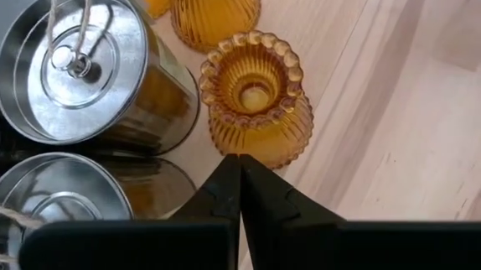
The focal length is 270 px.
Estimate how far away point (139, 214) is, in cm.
11.0
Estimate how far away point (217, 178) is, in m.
0.082
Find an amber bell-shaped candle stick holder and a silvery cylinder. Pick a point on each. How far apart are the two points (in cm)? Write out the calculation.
Amber bell-shaped candle stick holder: at (215, 2), depth ≈ 17.4 cm
Silvery cylinder: at (111, 90), depth ≈ 11.8 cm
Offset across the image ≈ 7.8 cm
Depth offset = 17.4 - 11.8 = 5.6 cm
Total distance = sqrt(offset across the image^2 + depth offset^2) = sqrt(7.8^2 + 5.6^2) = 9.6 cm
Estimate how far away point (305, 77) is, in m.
0.184
